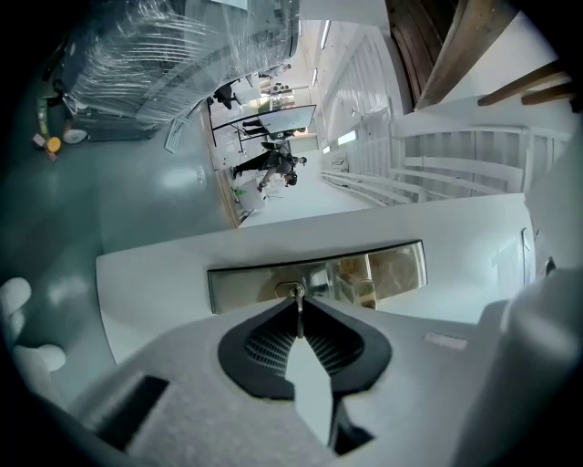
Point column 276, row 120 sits 1.98m from the camera.
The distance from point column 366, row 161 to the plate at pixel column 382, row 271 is 3.00m.
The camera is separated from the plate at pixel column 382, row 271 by 0.16m.
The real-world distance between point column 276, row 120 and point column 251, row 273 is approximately 2.69m.
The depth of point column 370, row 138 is 2.00m.
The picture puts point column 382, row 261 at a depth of 0.16m.
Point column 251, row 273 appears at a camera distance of 0.18m.
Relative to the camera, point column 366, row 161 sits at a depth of 2.40m.
